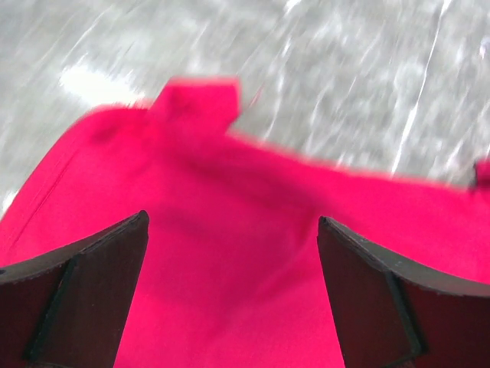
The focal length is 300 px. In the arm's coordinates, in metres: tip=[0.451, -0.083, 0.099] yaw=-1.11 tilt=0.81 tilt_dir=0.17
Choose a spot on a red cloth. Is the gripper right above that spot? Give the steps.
Red cloth: at (230, 294)
Going straight down, the gripper lands at: (206, 197)
Offset right in the picture ≈ 0.020 m
Offset up in the picture ≈ -0.081 m
Picture right, in the arm's axes = (cos(yaw), sin(yaw)) = (cos(-1.11), sin(-1.11)) = (0.445, -0.896)
Picture up, in the arm's axes = (-sin(yaw), cos(yaw)) = (0.896, 0.445)
Move = offset right × picture right + offset up × picture up = 0.020 × (0.445, -0.896) + (-0.081) × (0.896, 0.445) = (-0.064, -0.054) m
New position = tip + move = (0.451, -0.083) + (-0.064, -0.054) = (0.387, -0.137) m
Distance to move = √((-0.064)² + (-0.054)²) = 0.084 m
Lined up (within 0.02 m)? 0.084 ≥ 0.02, so no
